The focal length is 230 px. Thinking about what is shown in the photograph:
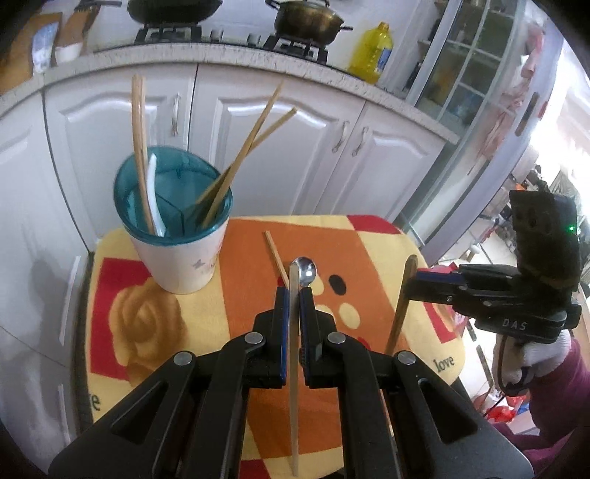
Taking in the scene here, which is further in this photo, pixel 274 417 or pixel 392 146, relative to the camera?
pixel 392 146

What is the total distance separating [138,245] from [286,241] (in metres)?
0.235

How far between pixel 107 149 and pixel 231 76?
37.5 centimetres

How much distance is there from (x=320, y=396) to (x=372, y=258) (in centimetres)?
26.2

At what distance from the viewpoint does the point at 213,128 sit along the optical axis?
491mm

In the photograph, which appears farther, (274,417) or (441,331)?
(441,331)

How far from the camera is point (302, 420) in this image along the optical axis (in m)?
0.195

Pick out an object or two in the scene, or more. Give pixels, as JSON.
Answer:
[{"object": "light wooden chopstick", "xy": [292, 331]}, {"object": "yellow bottle", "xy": [370, 51]}]

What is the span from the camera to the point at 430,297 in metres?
0.150

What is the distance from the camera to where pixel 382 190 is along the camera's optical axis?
0.836 meters

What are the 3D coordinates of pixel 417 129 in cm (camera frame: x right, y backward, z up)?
(43.4, -62.6, 38.2)

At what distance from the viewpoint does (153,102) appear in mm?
383

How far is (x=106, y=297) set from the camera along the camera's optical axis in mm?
212

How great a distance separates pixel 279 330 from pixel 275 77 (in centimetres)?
53.7

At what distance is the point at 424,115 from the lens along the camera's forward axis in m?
0.561

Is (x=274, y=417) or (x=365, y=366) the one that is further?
(x=274, y=417)

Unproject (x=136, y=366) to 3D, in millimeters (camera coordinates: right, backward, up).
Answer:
(-170, -178, -139)

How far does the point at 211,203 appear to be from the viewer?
23.2 centimetres
